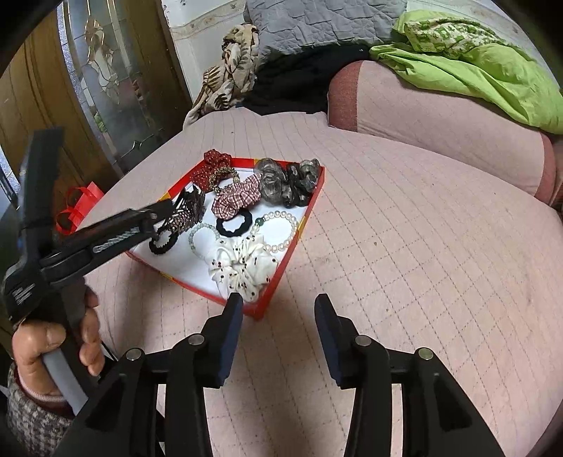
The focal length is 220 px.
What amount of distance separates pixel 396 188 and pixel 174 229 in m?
0.37

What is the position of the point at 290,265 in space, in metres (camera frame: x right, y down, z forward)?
(0.015, 0.028, 0.265)

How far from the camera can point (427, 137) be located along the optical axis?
415mm

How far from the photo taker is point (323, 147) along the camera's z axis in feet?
1.48

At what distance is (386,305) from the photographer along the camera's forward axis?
21.1 cm

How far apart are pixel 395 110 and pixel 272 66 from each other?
1.469ft

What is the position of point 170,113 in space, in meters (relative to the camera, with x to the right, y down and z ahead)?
(-0.585, -0.705, 0.917)

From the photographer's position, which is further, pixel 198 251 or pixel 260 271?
pixel 198 251

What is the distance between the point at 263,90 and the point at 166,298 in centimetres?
71.3

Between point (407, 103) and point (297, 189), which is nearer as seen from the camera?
point (297, 189)

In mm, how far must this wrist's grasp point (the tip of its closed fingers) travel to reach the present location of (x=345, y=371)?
70

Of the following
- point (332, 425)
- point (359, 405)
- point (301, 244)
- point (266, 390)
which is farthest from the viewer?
point (301, 244)

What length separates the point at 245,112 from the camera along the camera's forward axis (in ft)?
2.14

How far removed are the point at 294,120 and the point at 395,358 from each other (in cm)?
63.4

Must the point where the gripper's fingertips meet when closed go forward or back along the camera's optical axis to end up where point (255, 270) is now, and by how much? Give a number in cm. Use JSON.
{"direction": "forward", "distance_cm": 8.5}

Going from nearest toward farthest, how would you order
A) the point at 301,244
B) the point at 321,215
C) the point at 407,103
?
the point at 301,244, the point at 321,215, the point at 407,103

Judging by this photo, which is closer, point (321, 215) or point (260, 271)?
point (260, 271)

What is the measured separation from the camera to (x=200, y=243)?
0.970ft

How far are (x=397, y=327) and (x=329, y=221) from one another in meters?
0.17

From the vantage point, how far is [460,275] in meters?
0.21

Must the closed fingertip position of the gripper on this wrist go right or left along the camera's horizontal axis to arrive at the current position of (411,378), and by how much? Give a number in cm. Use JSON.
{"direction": "right", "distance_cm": 4.9}

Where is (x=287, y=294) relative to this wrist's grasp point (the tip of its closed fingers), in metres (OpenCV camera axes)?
(0.010, 0.022, 0.109)

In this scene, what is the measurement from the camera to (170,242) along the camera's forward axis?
29.8 centimetres

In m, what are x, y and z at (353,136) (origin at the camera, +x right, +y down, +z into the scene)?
(0.192, -0.272, 0.481)

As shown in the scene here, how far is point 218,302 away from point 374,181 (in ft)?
1.04

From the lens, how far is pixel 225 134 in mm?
573

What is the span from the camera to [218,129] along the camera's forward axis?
60.5 cm
